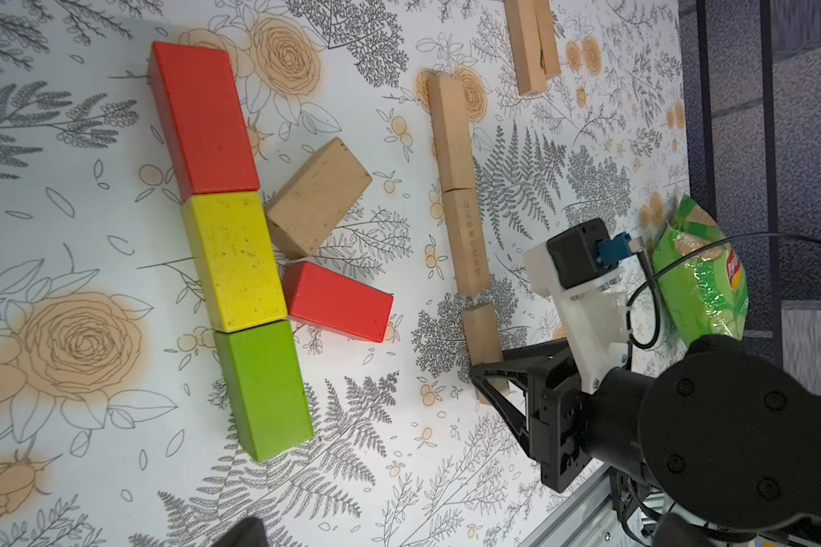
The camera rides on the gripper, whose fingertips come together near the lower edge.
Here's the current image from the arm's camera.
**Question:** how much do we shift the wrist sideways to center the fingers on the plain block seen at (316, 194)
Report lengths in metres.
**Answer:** left 0.07

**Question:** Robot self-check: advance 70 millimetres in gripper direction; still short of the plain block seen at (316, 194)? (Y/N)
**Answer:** Y

